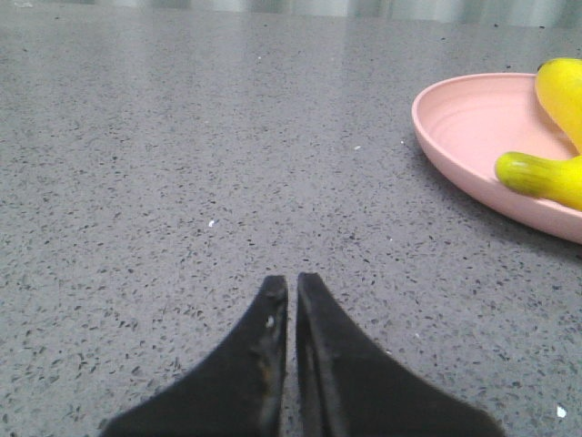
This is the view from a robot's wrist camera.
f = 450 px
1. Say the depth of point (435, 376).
Maybe 15.4 cm.
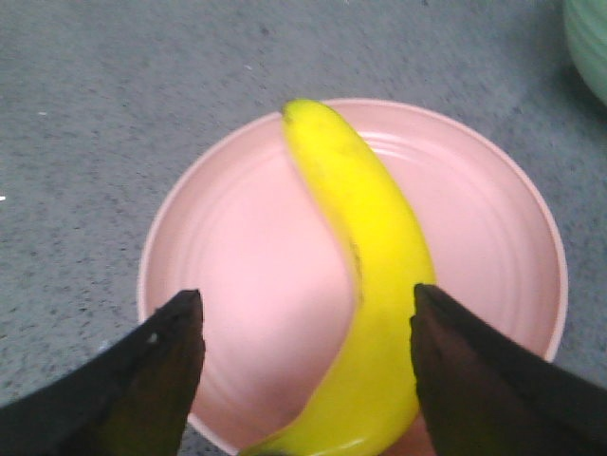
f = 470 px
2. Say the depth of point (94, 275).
Maybe 25.5 cm.
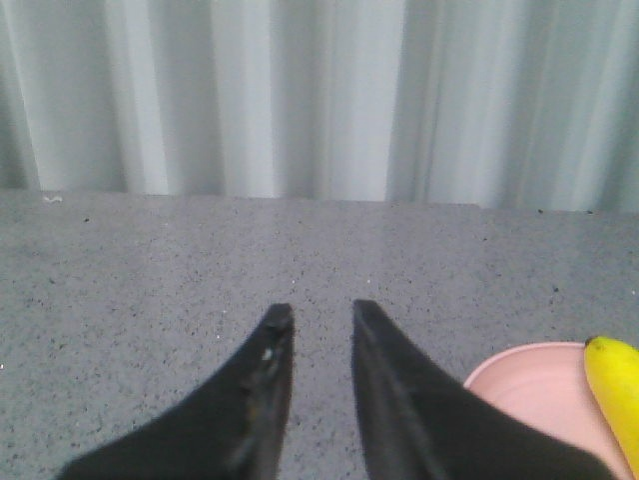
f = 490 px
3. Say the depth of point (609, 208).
Maybe 66.1 cm.
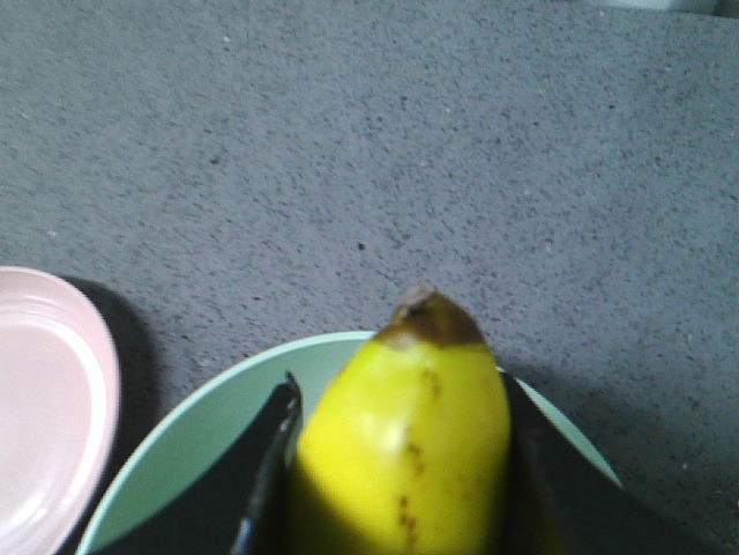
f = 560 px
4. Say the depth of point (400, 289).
Maybe 32.8 cm.
